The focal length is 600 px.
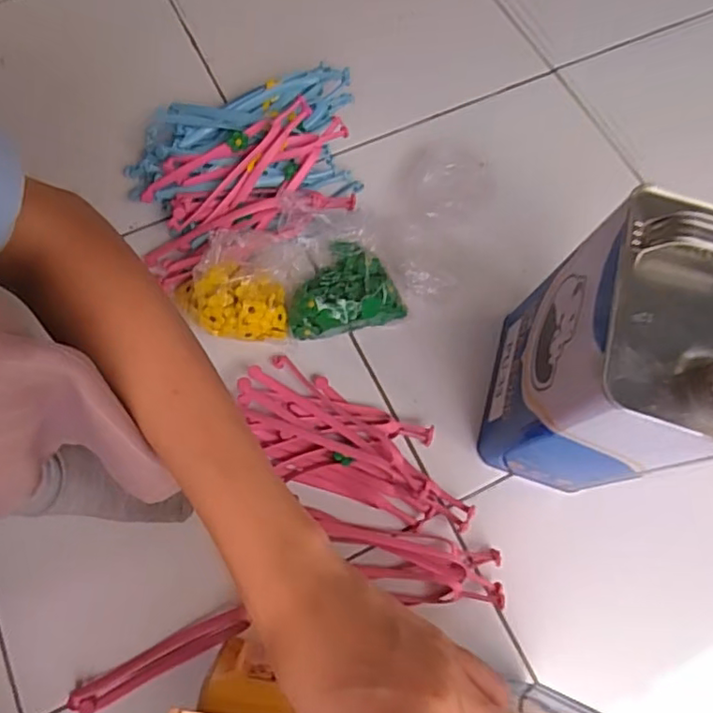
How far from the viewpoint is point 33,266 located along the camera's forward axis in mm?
249

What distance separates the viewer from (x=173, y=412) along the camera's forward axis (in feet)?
0.882

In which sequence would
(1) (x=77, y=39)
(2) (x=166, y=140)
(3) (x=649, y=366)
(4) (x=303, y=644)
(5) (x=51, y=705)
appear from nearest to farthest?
(4) (x=303, y=644) → (3) (x=649, y=366) → (5) (x=51, y=705) → (2) (x=166, y=140) → (1) (x=77, y=39)

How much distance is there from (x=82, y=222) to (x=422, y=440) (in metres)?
0.398

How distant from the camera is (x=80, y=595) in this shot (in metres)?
0.512

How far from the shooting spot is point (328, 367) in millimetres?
610

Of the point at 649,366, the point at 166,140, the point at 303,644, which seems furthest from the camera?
the point at 166,140

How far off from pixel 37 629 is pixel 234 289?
13.44 inches

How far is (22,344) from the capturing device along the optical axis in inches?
7.27

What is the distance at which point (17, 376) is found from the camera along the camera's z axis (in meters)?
0.183

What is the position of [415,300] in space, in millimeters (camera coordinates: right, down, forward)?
(58, -62, 636)

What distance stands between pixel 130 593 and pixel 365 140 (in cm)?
53.9

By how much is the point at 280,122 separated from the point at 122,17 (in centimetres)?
31.3

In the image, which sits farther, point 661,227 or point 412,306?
point 412,306

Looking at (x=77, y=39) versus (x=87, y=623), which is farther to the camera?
(x=77, y=39)

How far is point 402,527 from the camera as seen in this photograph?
0.569m

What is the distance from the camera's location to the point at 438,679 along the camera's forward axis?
254mm

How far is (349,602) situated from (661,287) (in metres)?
0.306

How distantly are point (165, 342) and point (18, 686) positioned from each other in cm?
39.6

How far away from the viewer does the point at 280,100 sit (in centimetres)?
61.2

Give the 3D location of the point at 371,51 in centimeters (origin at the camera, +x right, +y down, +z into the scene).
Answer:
(2.0, -48.5, 91.8)

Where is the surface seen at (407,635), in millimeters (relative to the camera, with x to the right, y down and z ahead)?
(19, 116, 266)

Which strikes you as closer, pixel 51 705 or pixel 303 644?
pixel 303 644
